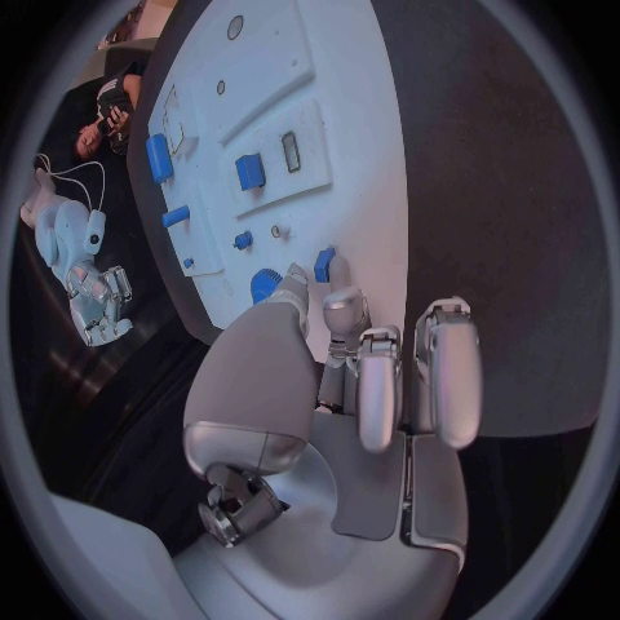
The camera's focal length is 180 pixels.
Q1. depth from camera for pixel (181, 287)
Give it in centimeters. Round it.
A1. approximately 38 cm

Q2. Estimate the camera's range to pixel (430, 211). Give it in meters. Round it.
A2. approximately 0.09 m

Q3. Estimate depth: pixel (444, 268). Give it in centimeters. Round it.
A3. approximately 10 cm

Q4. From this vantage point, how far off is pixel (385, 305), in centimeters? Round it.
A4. approximately 14 cm

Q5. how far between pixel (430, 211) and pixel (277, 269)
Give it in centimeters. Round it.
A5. approximately 15 cm

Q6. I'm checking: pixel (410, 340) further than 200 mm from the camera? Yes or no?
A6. no

